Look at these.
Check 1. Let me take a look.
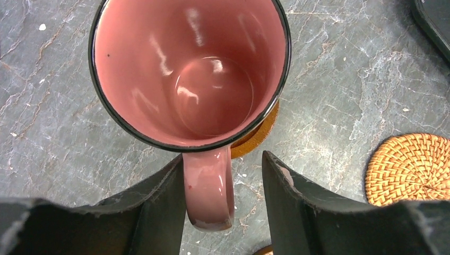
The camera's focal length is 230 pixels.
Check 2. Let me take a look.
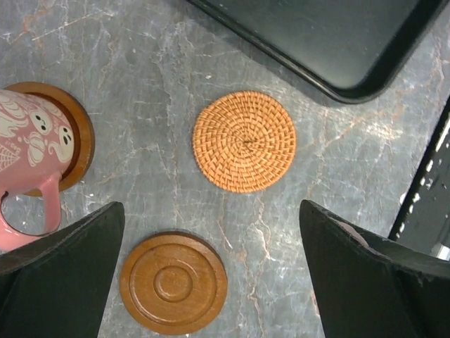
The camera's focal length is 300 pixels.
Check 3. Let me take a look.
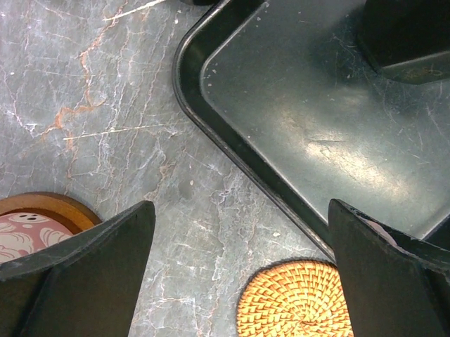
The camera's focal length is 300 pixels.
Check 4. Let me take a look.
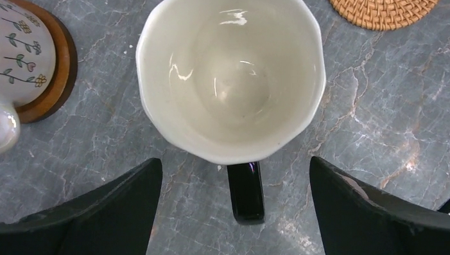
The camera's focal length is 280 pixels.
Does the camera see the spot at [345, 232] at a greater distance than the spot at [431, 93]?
No.
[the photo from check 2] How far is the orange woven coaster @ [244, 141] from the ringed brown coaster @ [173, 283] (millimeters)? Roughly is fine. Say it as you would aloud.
One hundred sixty-one millimetres.
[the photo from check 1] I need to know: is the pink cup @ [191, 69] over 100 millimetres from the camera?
Yes.
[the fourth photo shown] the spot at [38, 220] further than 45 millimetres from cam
Yes.
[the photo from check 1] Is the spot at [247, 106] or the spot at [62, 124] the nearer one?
The spot at [247, 106].
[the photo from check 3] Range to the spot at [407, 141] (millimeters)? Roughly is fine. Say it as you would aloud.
Two hundred sixteen millimetres.
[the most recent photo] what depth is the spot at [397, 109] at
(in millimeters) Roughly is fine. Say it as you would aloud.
Two hundred twenty-five millimetres.
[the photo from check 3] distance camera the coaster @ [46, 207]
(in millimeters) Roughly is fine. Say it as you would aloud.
Two hundred twenty-one millimetres.
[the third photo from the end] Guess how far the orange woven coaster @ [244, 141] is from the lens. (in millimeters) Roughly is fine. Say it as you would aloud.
Two hundred ninety-two millimetres.
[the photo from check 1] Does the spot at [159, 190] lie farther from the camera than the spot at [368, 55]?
No.
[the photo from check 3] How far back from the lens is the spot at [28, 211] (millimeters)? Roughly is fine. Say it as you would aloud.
Two hundred eighteen millimetres.
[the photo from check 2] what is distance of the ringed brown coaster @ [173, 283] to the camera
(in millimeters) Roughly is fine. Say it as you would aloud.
Three hundred nine millimetres.
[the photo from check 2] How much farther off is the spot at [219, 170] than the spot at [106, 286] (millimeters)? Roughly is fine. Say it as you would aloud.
One hundred seventy-four millimetres.
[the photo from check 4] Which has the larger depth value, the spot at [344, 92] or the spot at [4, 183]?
The spot at [4, 183].
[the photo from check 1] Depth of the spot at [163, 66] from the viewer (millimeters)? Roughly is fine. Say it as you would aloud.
One hundred forty-one millimetres.
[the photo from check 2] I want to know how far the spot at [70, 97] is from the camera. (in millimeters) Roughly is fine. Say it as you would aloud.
Two hundred eighty-one millimetres.
